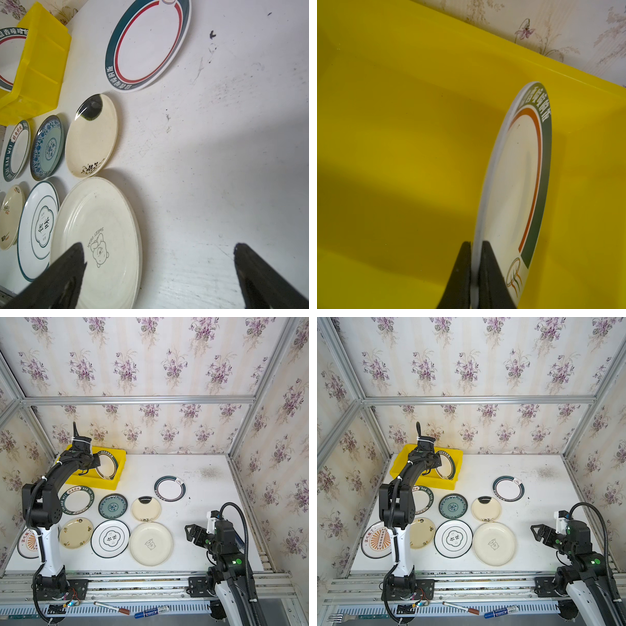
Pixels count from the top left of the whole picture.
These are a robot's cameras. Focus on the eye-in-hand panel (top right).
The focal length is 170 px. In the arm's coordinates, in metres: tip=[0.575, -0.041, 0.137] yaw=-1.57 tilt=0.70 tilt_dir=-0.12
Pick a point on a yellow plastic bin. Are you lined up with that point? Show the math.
Yellow plastic bin: at (393, 107)
Spot straight below the gripper: (465, 222)
Offset right in the picture ≈ -0.092 m
Offset up in the picture ≈ 0.131 m
Picture right, in the arm's axes = (cos(yaw), sin(yaw)) = (cos(-1.57), sin(-1.57)) = (0.001, -1.000)
Picture up, in the arm's axes = (-sin(yaw), cos(yaw)) = (1.000, 0.001)
Move = offset right × picture right + offset up × picture up = -0.092 × (0.001, -1.000) + 0.131 × (1.000, 0.001) = (0.131, 0.092) m
Target = tip + move = (0.575, -0.041) + (0.131, 0.092) = (0.706, 0.051) m
Length of the move = √(0.131² + 0.092²) = 0.160 m
Lined up (within 0.02 m)? 0.160 ≥ 0.02, so no
